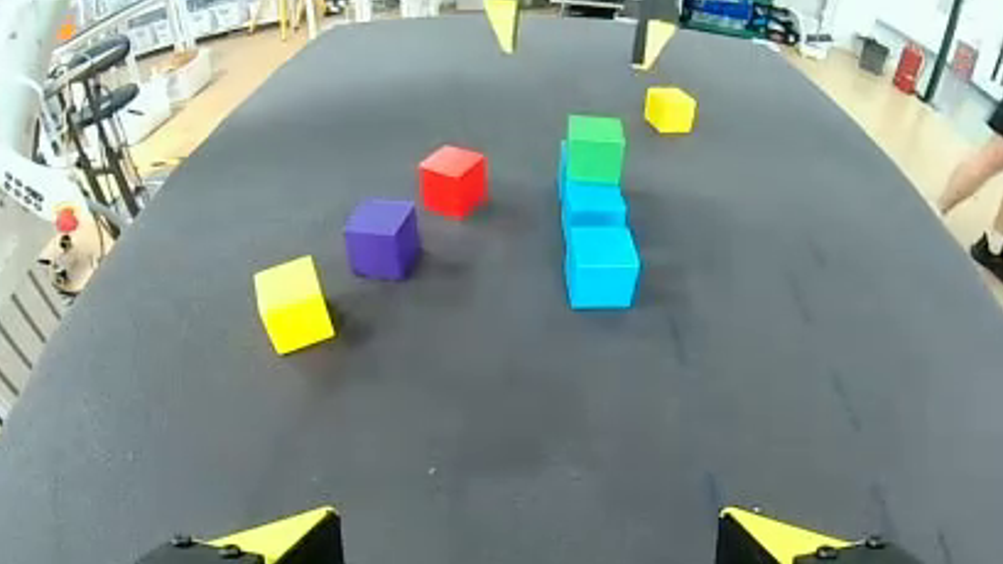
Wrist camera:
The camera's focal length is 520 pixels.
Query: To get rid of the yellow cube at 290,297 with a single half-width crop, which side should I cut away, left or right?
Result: left
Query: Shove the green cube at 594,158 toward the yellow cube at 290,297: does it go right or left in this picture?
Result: left
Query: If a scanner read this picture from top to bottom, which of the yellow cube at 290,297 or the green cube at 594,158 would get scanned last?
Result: the yellow cube
